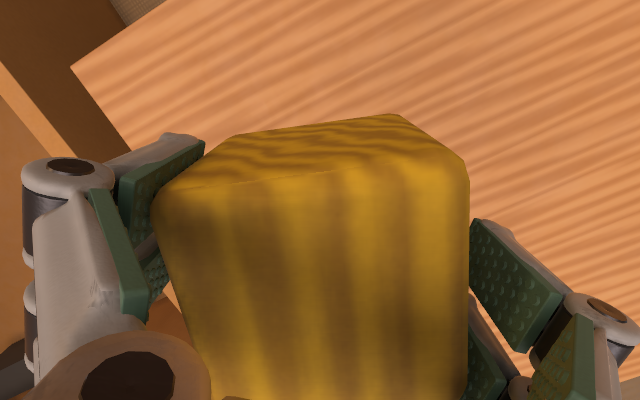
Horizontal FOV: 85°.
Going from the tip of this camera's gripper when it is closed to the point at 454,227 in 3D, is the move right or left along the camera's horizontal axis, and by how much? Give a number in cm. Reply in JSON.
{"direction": "right", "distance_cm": 3.0}

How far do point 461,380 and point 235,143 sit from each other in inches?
4.13

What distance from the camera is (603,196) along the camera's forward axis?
1.223ft

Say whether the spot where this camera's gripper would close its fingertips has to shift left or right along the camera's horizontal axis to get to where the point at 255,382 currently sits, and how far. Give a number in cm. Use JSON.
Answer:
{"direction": "left", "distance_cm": 2.0}

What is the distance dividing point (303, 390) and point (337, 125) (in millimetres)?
90

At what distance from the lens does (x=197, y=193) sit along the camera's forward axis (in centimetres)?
8.3

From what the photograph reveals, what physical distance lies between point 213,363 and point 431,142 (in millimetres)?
84

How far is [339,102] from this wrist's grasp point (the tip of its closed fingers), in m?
0.243

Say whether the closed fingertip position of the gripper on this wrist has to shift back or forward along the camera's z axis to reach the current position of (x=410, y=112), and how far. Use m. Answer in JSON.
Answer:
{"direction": "forward", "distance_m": 0.217}

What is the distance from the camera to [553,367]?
0.070 meters

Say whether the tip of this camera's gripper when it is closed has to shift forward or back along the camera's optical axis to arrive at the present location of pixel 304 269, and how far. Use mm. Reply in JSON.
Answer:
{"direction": "back", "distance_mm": 41}

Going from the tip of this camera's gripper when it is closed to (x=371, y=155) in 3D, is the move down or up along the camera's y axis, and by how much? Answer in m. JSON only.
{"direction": "up", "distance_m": 0.028}

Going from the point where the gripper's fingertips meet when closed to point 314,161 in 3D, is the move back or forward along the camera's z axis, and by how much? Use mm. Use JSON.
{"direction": "back", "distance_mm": 41}

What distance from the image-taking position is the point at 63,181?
0.067 m

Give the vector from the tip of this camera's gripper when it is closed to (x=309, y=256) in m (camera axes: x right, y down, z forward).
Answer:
(-0.004, -0.004, -0.043)

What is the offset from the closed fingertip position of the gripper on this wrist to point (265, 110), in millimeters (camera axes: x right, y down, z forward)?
(-56, -106, 219)

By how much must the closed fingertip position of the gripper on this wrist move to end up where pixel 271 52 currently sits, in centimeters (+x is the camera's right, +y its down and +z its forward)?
(-4.7, -15.5, 20.0)

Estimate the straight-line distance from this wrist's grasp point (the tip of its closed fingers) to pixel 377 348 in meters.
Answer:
0.042

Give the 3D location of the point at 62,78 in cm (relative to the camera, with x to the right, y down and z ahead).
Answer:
(-48.4, -22.9, 66.1)

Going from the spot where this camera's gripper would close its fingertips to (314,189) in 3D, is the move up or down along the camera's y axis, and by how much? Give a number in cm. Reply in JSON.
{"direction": "up", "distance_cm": 2.0}
